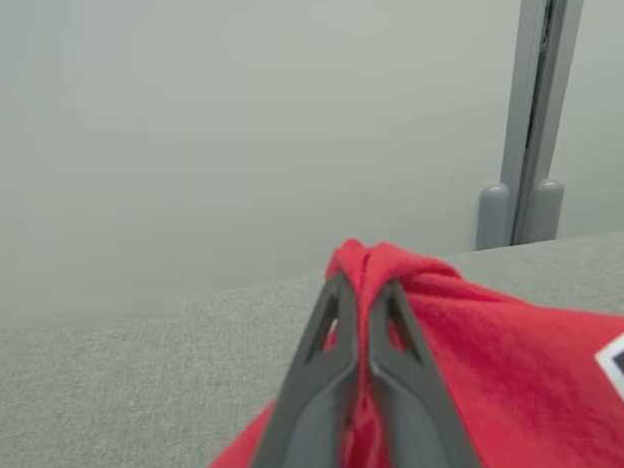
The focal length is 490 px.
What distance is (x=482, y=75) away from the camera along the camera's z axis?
1.761 feet

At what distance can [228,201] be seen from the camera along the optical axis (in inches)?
24.09

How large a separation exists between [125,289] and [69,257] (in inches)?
3.01

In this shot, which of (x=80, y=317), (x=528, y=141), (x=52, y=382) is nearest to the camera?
(x=52, y=382)

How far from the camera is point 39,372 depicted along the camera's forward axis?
28.5cm

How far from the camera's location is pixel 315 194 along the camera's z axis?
612mm

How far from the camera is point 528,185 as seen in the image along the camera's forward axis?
627 mm

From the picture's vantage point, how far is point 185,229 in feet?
2.077

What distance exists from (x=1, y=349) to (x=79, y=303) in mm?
387

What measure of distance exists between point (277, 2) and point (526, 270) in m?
0.355

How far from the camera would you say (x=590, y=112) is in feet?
1.838

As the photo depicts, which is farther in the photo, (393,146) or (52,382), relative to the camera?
(393,146)

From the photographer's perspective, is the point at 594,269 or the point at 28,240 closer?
the point at 594,269

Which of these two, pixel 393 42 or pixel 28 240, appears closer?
pixel 393 42

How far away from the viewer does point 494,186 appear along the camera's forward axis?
2.026 feet

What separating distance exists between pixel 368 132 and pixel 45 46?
0.332 metres

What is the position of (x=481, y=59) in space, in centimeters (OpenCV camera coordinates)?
(18.4, -19.0, 52.6)

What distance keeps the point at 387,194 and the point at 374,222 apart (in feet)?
0.143

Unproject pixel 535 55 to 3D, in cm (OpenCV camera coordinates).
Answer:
(24.8, -19.9, 52.9)

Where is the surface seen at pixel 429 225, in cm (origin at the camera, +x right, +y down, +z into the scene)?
(15.5, -1.1, 64.9)

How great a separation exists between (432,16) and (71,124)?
0.391m

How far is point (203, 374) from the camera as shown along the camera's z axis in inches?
10.23

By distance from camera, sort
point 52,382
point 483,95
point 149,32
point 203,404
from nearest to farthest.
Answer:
point 203,404, point 52,382, point 149,32, point 483,95
